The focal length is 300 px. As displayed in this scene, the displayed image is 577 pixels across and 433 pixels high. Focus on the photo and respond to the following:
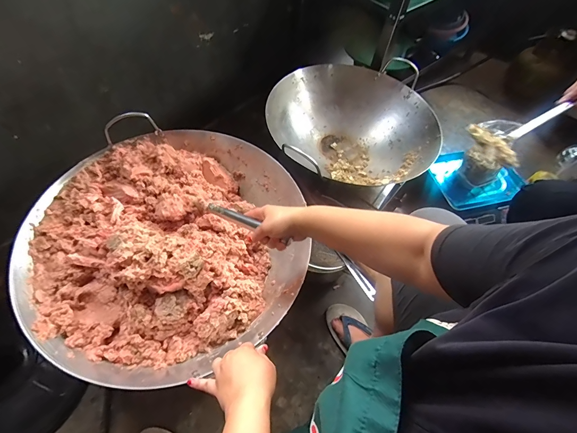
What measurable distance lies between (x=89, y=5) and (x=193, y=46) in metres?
0.311

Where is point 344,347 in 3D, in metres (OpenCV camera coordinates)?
(0.151, 0.357, 0.820)

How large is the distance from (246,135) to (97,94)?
54.8cm

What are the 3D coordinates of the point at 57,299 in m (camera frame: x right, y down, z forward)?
(-0.447, 0.161, 0.582)

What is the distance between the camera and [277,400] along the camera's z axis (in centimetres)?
75.8

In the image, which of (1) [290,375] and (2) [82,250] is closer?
(2) [82,250]

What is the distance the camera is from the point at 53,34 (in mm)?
715

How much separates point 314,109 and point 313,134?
0.092 meters

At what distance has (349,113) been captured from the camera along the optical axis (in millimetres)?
1083

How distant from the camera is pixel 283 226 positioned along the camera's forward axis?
0.507 meters

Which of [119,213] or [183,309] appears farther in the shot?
[119,213]

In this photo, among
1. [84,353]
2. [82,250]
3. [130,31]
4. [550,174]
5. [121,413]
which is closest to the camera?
[84,353]

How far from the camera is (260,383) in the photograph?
396mm

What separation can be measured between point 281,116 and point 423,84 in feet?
4.048

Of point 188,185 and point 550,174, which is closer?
point 188,185

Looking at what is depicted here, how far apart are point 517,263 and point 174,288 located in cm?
54.2

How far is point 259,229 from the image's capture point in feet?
1.719

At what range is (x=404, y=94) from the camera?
1010mm

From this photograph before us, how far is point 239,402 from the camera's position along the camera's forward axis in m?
0.367

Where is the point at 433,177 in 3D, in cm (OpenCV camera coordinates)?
(50.2, -13.4, 104.4)

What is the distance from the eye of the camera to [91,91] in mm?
828

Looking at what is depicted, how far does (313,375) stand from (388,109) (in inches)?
34.37

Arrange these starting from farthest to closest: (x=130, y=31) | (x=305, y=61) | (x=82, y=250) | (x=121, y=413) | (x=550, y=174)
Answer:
(x=305, y=61), (x=550, y=174), (x=130, y=31), (x=121, y=413), (x=82, y=250)
